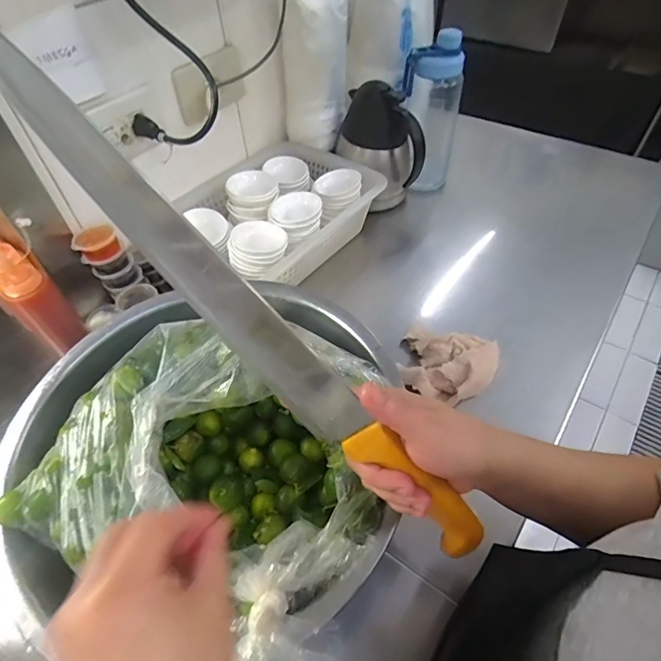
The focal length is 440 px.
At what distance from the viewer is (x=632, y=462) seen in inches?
13.15

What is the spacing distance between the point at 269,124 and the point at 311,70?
0.367 feet

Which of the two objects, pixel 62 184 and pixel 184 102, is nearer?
pixel 62 184

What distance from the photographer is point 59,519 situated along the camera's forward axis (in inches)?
13.64

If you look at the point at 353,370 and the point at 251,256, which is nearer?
the point at 353,370

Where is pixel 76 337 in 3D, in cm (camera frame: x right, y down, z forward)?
(-32.2, 0.9, 55.6)

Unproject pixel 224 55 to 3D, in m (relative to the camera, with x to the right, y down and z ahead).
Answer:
(-0.152, -0.393, 0.628)

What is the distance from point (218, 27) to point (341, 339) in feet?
1.560

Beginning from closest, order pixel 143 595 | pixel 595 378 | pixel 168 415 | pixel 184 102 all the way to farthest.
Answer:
pixel 143 595 → pixel 168 415 → pixel 184 102 → pixel 595 378

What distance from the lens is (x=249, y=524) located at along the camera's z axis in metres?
0.362

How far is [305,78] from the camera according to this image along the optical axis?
2.247ft

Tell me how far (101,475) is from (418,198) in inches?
28.93

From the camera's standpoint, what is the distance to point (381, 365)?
0.430 metres

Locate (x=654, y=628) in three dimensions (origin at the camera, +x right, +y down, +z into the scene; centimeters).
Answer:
(14.1, 12.9, 19.1)

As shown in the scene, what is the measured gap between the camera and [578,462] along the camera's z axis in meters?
0.310

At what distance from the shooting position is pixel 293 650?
0.899 ft

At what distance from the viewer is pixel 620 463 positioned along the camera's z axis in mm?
328

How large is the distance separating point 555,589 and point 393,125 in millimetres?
641

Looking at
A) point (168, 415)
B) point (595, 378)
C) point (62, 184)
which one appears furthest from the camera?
point (595, 378)

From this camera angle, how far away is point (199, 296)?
9.52 inches

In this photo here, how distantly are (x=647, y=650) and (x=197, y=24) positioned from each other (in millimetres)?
745

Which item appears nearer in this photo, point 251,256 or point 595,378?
point 251,256

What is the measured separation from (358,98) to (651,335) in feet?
5.086
